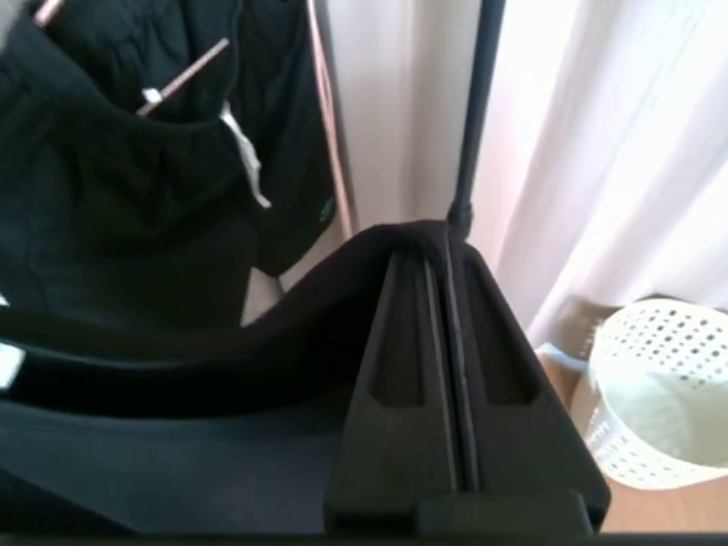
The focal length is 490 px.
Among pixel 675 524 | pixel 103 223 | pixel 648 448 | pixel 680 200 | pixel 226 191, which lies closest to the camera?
pixel 103 223

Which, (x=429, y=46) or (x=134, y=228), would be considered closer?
(x=134, y=228)

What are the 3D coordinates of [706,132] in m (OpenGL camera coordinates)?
(0.504, 0.207, -0.691)

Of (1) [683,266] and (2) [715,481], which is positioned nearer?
(1) [683,266]

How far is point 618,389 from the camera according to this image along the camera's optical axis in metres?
1.288

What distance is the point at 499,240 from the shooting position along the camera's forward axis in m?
1.024

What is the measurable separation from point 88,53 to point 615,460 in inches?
46.31

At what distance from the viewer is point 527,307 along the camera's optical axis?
44.43 inches

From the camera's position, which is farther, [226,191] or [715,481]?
[715,481]

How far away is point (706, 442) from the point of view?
115.5cm

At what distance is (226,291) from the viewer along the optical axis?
2.238 ft

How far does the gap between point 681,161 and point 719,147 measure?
0.060 metres

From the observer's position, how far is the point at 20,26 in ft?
1.231

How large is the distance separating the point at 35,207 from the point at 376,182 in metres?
0.550

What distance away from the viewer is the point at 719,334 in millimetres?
1091

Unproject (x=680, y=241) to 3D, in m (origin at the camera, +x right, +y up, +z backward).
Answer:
(0.583, 0.057, -0.870)

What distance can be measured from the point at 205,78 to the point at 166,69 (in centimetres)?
4.2

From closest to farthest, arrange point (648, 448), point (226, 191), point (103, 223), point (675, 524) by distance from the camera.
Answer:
1. point (103, 223)
2. point (226, 191)
3. point (648, 448)
4. point (675, 524)

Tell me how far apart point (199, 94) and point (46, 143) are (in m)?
0.166

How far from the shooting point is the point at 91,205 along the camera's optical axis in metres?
0.445

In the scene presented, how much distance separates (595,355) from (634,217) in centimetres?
32.1

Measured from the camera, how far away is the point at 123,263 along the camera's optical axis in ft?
1.646

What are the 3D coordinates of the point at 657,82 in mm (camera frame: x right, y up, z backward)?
(376, 244, -605)
